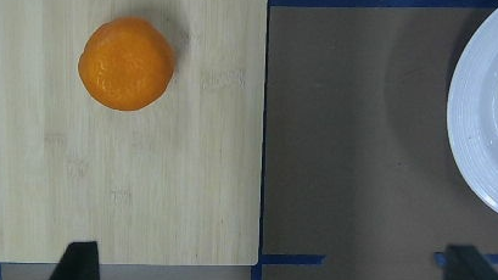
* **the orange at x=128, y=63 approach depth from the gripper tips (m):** 0.264
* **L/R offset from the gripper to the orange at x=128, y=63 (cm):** left: 8.4
